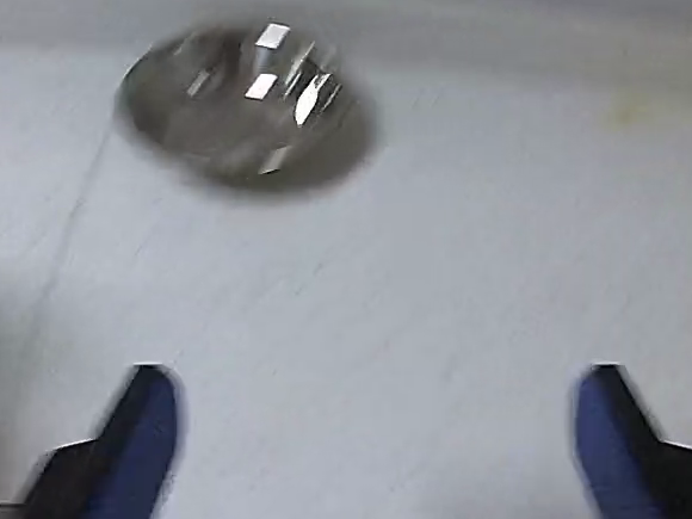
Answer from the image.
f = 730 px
what depth is the steel bowl @ (246, 100) at
In centimeters, please.
Answer:
41.9 cm.
For a 30 cm opening, is the steel bowl @ (246, 100) narrow enough? (yes/no)
Answer:
Yes.
